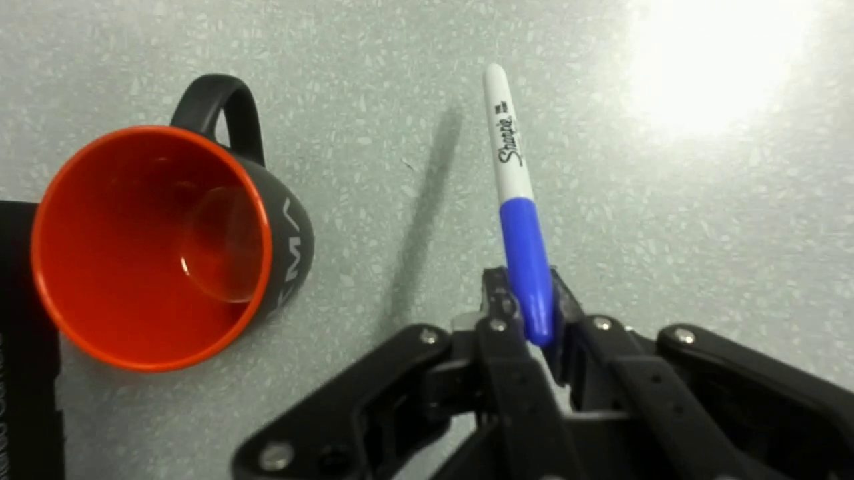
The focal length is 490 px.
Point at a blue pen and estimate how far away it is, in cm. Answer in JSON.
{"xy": [517, 201], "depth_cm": 16.4}
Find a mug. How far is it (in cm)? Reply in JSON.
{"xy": [161, 247], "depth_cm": 23.2}
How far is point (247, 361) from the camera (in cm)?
25.8
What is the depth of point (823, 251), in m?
0.243
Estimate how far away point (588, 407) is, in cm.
12.0
